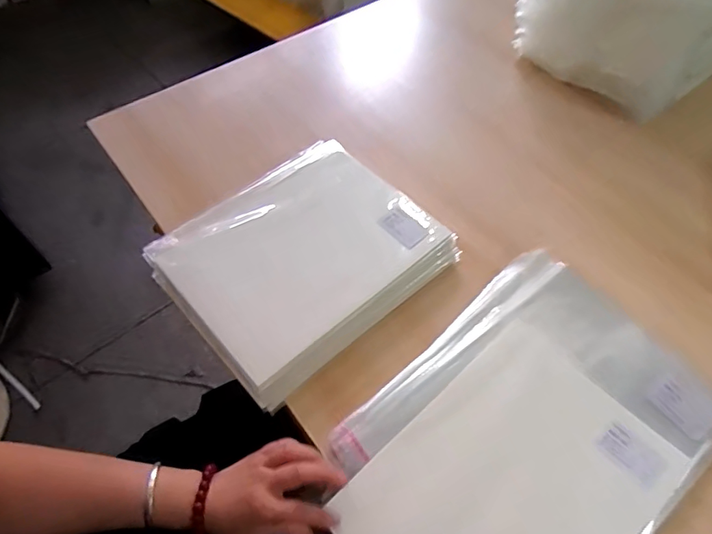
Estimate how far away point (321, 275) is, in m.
0.57
